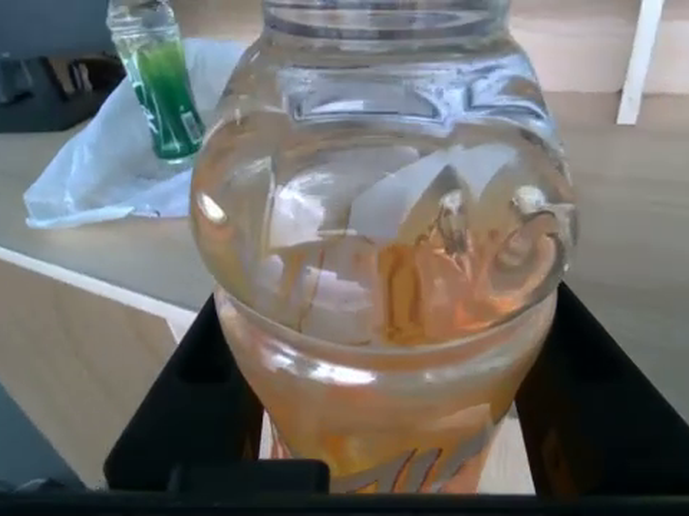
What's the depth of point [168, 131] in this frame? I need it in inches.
21
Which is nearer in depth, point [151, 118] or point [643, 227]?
point [643, 227]
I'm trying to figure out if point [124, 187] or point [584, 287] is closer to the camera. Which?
point [584, 287]
